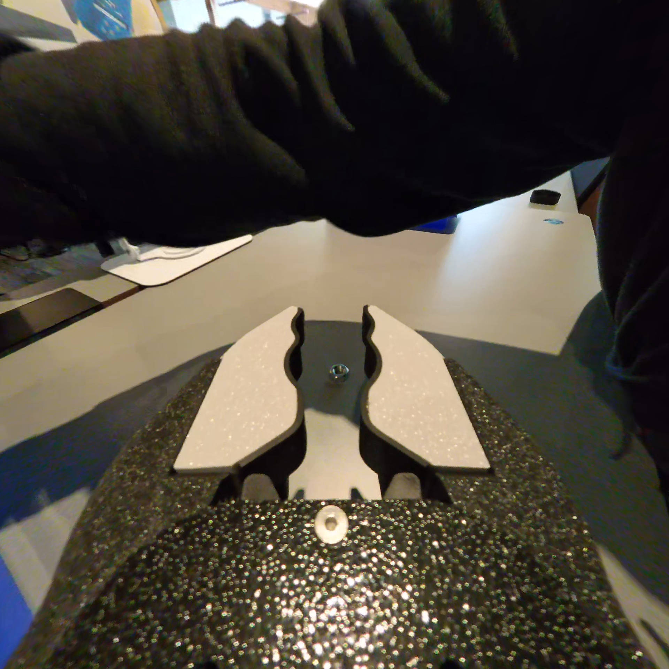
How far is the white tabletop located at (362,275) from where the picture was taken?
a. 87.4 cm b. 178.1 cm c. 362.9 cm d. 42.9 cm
d
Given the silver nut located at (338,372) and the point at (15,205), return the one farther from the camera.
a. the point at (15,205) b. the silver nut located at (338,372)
b
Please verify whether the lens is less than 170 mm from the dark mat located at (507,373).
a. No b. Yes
a
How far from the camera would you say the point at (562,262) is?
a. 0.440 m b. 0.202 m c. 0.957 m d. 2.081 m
a
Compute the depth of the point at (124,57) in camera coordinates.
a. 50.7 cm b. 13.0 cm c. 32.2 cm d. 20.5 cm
b
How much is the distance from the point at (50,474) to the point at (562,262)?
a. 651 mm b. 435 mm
a
